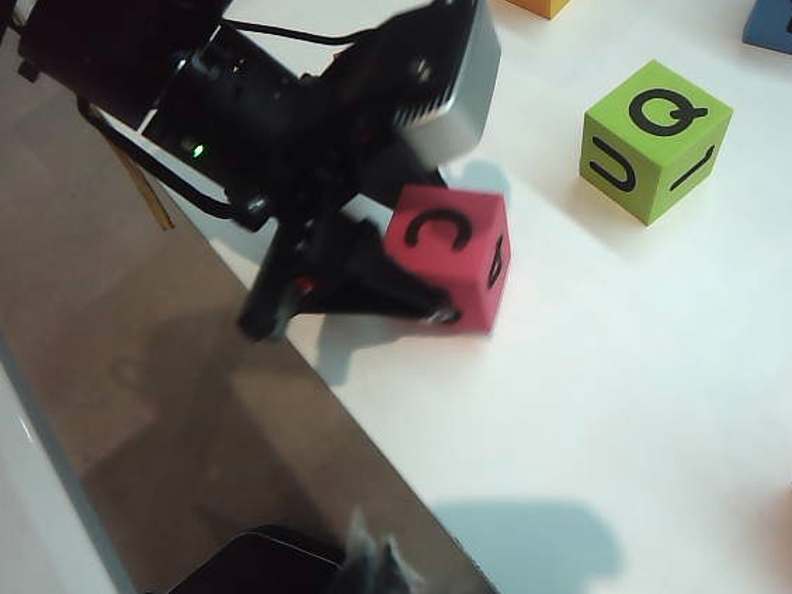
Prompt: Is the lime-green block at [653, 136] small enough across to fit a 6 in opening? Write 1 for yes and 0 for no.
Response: 1

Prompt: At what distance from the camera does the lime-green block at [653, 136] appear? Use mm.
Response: roughly 314 mm

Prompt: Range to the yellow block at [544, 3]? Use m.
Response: roughly 0.419 m

